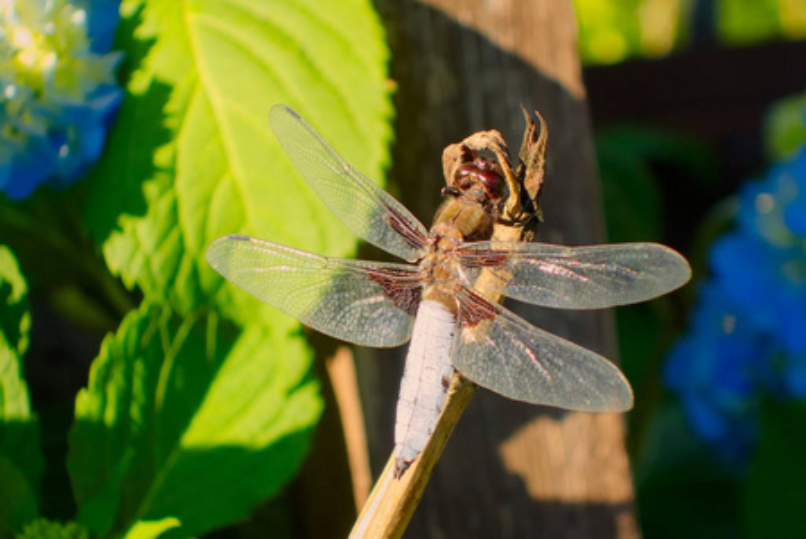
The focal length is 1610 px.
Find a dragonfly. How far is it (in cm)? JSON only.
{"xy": [447, 286], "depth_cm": 24.3}
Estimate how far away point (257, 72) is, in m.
0.255
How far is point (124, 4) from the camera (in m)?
0.262
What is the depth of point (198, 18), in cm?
25.6
